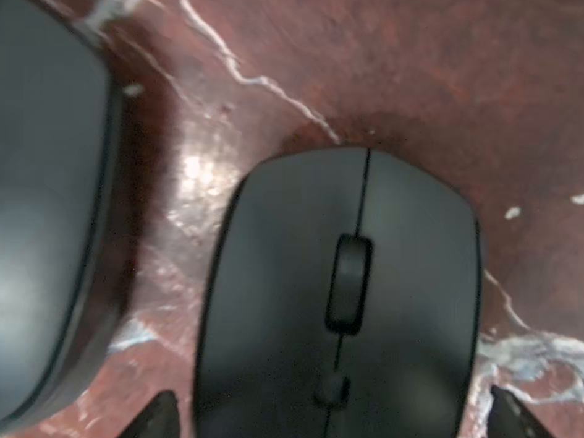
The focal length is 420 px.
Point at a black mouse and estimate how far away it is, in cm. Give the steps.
Position in the image: (343, 296)
Endpoints: (200, 334), (471, 368)
Apparent size = √((471 − 200)² + (368 − 334)²) = 273 px
Real size ≈ 5.5 cm
Depth = focal length × real size ÷ apparent size = 420 × 5.5 ÷ 273 = 8.5 cm
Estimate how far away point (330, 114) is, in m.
0.093
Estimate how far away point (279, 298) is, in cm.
8.1
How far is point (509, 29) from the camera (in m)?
0.086
